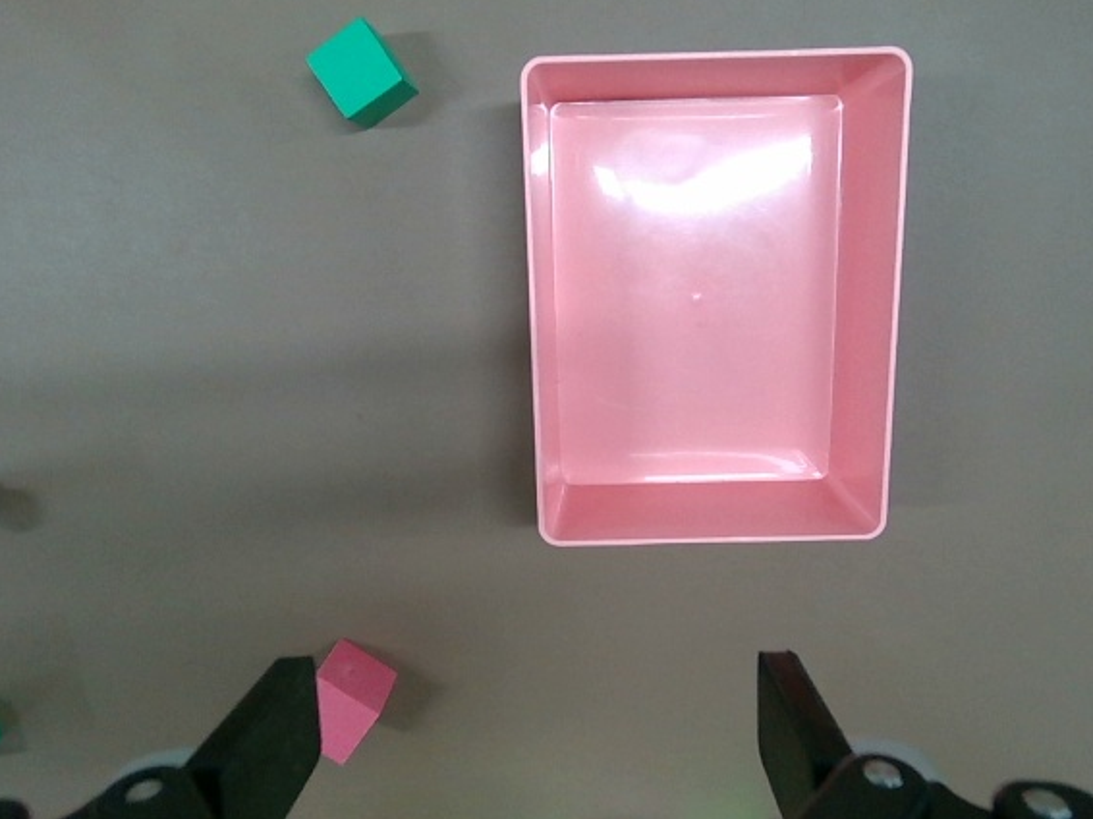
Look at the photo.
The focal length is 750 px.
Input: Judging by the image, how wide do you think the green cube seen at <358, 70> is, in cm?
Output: 5cm.
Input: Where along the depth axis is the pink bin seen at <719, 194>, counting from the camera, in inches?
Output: 22in.
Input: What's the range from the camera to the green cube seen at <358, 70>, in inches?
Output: 20in.
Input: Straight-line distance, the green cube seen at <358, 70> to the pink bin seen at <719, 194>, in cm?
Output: 27cm.
